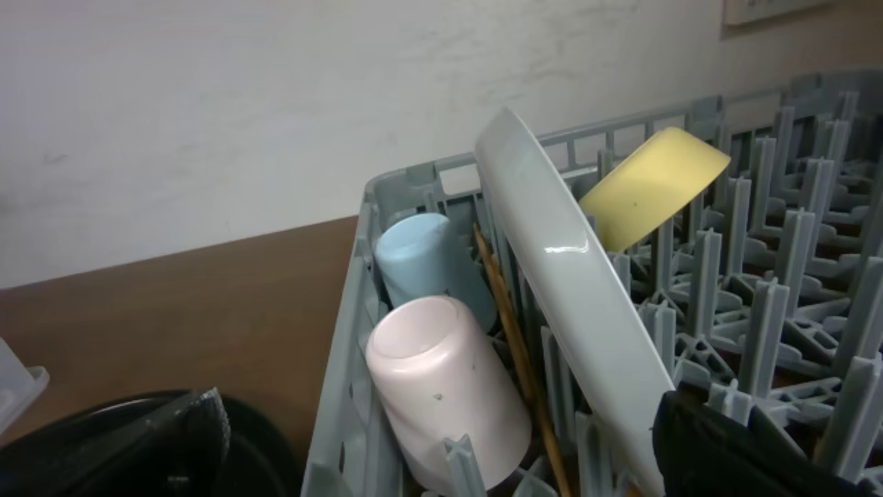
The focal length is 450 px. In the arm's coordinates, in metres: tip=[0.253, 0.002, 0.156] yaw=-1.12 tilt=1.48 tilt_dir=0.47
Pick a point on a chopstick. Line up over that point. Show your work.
Chopstick: pixel (534, 395)
Where the gripper would land: below the picture
Offset right in the picture ≈ 0.027 m
Offset up in the picture ≈ 0.125 m
Picture right, in the arm's axes = (cos(yaw), sin(yaw)) = (cos(-1.12), sin(-1.12)) = (0.436, -0.900)
Picture up, in the arm's axes = (-sin(yaw), cos(yaw)) = (0.900, 0.436)
Move = offset right × picture right + offset up × picture up = 0.027 × (0.436, -0.900) + 0.125 × (0.900, 0.436) = (0.124, 0.030) m
New position = tip + move = (0.253, 0.002) + (0.124, 0.030) = (0.377, 0.032) m
Length of the move = √(0.124² + 0.030²) = 0.128 m
Lined up before the move (within 0.02 m)? 0.128 ≥ 0.02, so no
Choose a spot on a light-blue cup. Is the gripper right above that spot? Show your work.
Light-blue cup: pixel (428, 267)
Where the gripper would land: below the picture
Offset right in the picture ≈ -0.025 m
Offset up in the picture ≈ 0.187 m
Picture right, in the arm's axes = (cos(yaw), sin(yaw)) = (cos(-1.12), sin(-1.12)) = (0.436, -0.900)
Picture up, in the arm's axes = (-sin(yaw), cos(yaw)) = (0.900, 0.436)
Move = offset right × picture right + offset up × picture up = -0.025 × (0.436, -0.900) + 0.187 × (0.900, 0.436) = (0.157, 0.104) m
New position = tip + move = (0.253, 0.002) + (0.157, 0.104) = (0.410, 0.106) m
Length of the move = √(0.157² + 0.104²) = 0.188 m
Lined up (within 0.02 m)? 0.188 ≥ 0.02, so no
